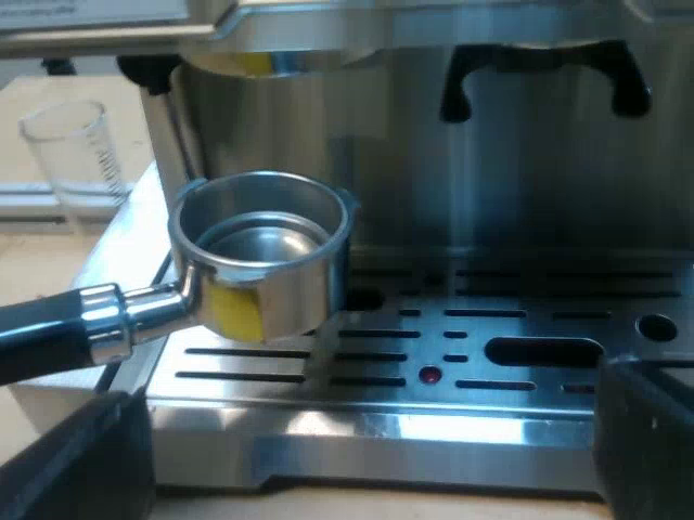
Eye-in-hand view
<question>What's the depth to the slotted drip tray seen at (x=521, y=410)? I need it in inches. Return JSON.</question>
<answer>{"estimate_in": 12}</answer>
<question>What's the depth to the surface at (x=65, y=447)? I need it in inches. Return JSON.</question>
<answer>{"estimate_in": 3}</answer>
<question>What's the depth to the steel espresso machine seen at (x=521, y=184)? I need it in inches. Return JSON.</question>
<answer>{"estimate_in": 14}</answer>
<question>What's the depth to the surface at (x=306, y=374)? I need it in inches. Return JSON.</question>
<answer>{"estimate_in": 13}</answer>
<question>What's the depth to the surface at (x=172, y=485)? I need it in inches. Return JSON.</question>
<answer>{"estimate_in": 13}</answer>
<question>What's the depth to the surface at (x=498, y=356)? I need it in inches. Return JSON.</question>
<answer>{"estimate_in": 13}</answer>
